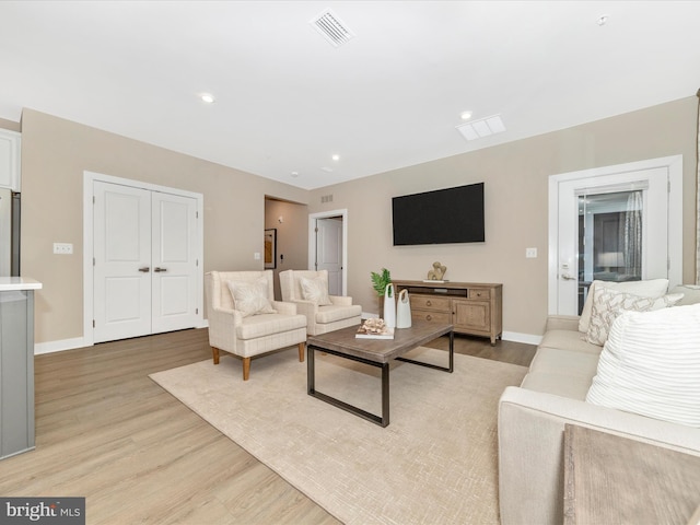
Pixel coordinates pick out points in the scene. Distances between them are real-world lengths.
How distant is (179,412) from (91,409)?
615mm

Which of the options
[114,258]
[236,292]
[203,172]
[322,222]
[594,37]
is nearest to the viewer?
[594,37]

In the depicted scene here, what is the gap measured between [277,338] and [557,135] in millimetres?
3849

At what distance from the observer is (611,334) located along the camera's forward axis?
3.50ft

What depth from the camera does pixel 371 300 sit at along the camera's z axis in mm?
5332

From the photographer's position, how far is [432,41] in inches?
83.4

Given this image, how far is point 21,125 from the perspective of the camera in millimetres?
3244

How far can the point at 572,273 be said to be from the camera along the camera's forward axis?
137 inches

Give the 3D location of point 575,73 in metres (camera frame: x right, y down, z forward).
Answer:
(1.85, -1.54, 2.47)

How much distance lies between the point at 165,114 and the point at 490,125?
354 cm

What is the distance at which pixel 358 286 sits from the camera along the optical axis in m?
5.52

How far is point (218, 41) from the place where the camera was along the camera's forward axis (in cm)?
214

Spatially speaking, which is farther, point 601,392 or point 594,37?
point 594,37

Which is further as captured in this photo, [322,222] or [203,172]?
[322,222]

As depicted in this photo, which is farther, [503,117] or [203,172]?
[203,172]

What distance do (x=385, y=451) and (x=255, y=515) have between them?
2.25 ft

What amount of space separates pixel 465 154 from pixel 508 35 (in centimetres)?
223

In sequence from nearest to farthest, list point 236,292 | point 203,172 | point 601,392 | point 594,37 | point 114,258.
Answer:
point 601,392 → point 594,37 → point 236,292 → point 114,258 → point 203,172

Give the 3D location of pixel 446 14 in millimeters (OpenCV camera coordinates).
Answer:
(609, -1558, 1899)

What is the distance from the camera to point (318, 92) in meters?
2.77

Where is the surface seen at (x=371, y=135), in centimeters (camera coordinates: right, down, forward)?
(26, -157, 372)

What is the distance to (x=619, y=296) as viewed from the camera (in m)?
2.03

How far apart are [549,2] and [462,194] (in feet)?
8.13
